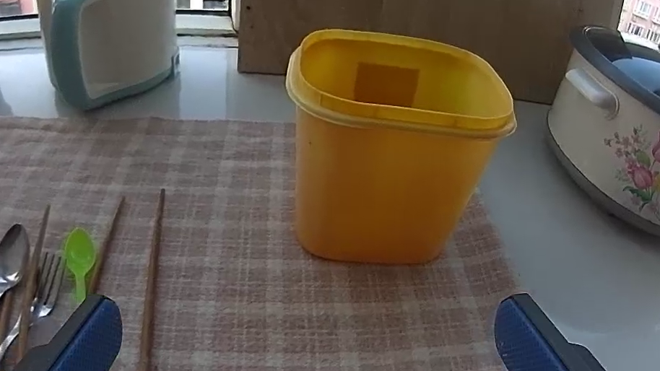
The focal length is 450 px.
**Question:** If a detector's box slid from the flowered slow cooker onto the green spoon at pixel column 79, row 250 by mistake, did it slide left or right?
**Answer:** left

**Question:** Scanning the photo from the right edge inward, does the flowered slow cooker show up earlier than the metal spoon at pixel column 11, row 260?
**Answer:** yes

